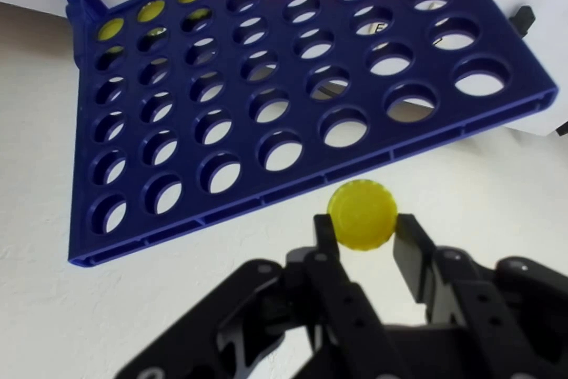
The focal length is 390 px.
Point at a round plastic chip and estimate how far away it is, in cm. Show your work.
Location: (363, 207)
Endpoints: (352, 181), (375, 248)
Apparent span = sqrt((375 - 352)**2 + (248 - 181)**2) = 71 px
Actual span ~ 3.0 cm
Depth = focal length * actual span / apparent span = 390 * 3.0 / 71 = 16.5 cm
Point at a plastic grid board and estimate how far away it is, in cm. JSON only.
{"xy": [498, 56], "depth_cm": 18.1}
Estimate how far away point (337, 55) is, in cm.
21.2
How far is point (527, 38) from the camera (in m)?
0.485
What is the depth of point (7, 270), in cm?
27.7
